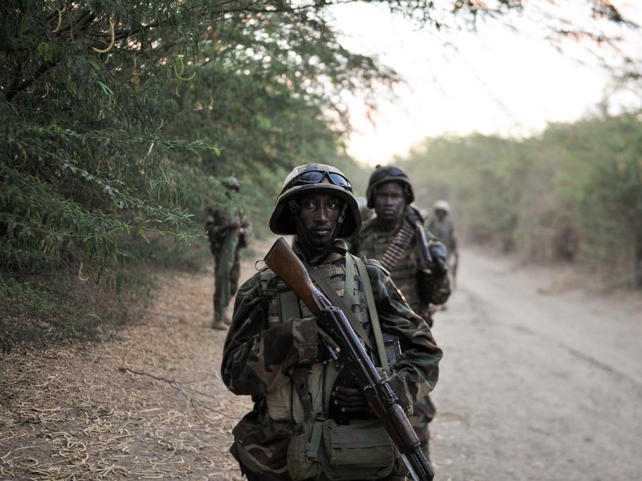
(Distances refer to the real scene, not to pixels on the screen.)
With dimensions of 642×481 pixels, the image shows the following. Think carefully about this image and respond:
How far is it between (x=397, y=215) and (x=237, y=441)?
306 centimetres

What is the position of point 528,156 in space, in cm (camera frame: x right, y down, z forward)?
(999, -403, 2984)

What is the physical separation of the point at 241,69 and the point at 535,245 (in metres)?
22.2

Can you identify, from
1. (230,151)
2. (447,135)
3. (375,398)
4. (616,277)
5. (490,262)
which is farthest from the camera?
(447,135)

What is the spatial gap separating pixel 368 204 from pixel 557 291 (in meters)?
13.9

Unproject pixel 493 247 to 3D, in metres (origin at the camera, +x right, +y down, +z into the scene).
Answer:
(9.83, 0.40, 35.36)

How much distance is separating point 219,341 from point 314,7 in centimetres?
438

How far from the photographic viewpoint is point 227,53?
5.53 metres

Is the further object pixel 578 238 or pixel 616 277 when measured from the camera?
pixel 578 238

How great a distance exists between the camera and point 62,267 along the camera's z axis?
344 cm

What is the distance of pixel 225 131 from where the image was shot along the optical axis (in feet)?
18.0

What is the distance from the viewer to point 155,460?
3.74 meters

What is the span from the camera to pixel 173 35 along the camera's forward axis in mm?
3400

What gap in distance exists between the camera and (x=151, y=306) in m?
6.63

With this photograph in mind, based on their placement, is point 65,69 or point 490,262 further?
point 490,262

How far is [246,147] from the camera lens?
20.6ft

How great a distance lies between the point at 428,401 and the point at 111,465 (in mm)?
2242

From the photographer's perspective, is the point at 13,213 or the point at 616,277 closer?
the point at 13,213

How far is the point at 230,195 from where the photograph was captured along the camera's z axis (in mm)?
5611

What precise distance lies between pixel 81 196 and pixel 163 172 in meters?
0.47

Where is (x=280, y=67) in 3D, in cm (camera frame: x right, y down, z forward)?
(-38, -162, 580)

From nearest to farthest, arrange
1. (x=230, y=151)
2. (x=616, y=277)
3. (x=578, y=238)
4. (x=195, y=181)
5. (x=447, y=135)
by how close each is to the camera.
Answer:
(x=195, y=181) → (x=230, y=151) → (x=616, y=277) → (x=578, y=238) → (x=447, y=135)

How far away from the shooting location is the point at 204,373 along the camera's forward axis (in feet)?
19.2
